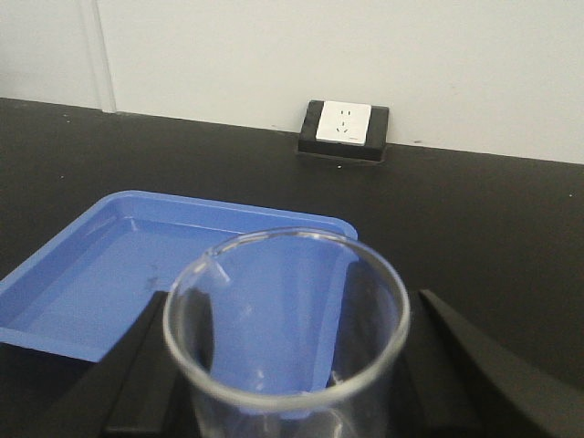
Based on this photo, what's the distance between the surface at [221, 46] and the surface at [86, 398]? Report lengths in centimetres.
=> ~83.1 centimeters
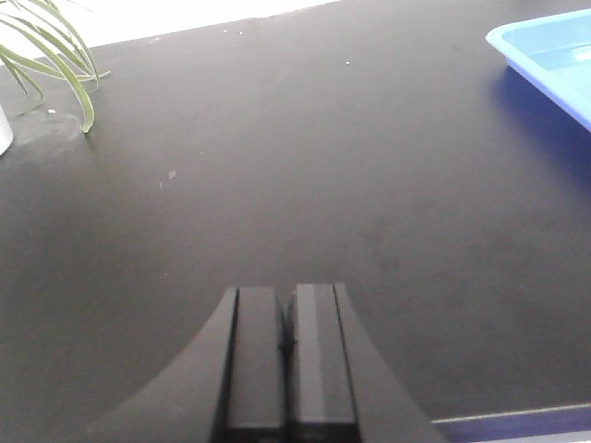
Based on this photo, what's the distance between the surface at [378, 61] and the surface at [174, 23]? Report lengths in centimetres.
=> ~43.0 centimeters
